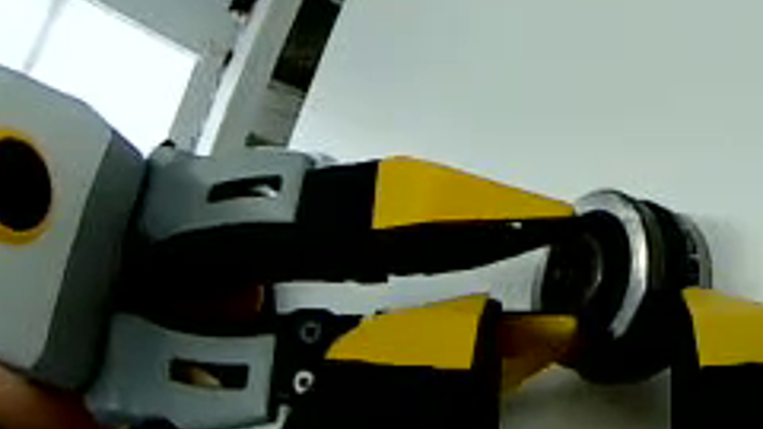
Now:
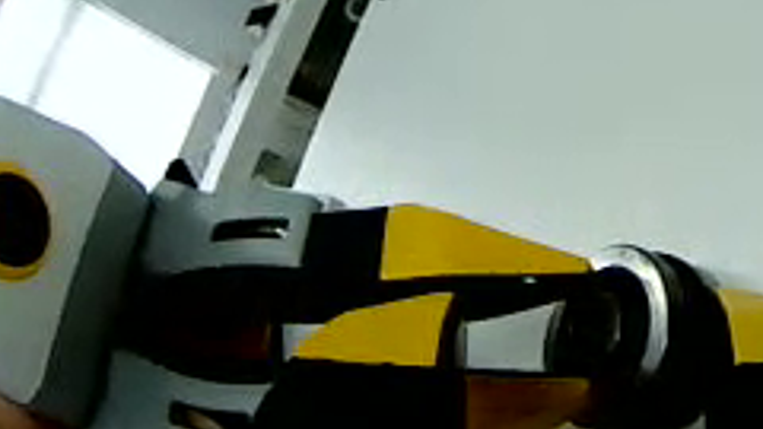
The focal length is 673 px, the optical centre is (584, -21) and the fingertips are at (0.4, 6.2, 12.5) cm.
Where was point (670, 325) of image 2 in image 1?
[649, 269]
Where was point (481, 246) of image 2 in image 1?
[469, 194]
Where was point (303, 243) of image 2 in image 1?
[297, 198]
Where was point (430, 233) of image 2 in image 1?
[420, 183]
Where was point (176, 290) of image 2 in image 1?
[174, 252]
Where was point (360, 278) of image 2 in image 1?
[354, 229]
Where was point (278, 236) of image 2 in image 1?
[271, 194]
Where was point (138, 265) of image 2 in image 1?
[136, 229]
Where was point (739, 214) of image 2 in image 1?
[726, 179]
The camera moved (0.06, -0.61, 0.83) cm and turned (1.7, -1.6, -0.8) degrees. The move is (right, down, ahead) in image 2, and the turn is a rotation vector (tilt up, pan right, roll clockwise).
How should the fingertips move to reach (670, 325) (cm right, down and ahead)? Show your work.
In image 1: (649, 269)
Lens distortion: too large to triangulate
Estimated depth ≈ 10.9 cm
Right of the camera ≈ 1.5 cm
Down from the camera ≈ 6.2 cm
From the fingertips = (right, down, depth) - fingertips = (1.5, 6.2, 10.9) - (0.4, 6.2, 12.5) = (1.1, 0.0, -1.6) cm
Would closing now pinch that exact spot? yes
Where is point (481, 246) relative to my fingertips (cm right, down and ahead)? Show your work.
In image 1: (469, 194)
Lens distortion: too large to triangulate
Estimated depth ≈ 13.4 cm
Right of the camera ≈ -2.2 cm
Down from the camera ≈ 5.7 cm
From the fingertips = (right, down, depth) - fingertips = (-2.2, 5.7, 13.4) - (0.4, 6.2, 12.5) = (-2.6, -0.5, 0.9) cm
Would closing now pinch that exact spot? maybe
